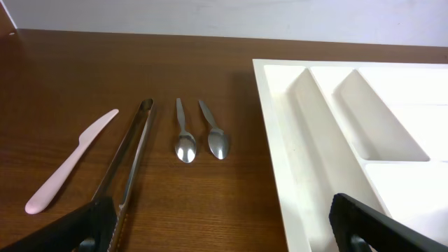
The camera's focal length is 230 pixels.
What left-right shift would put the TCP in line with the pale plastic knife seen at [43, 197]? left by 7.7 in
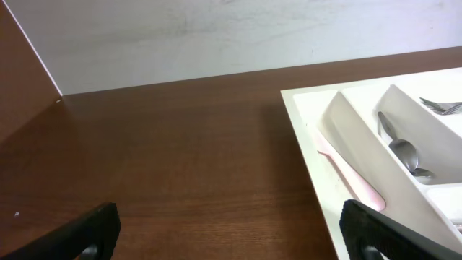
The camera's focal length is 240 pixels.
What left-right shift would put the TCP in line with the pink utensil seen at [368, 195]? right by 6.2 in
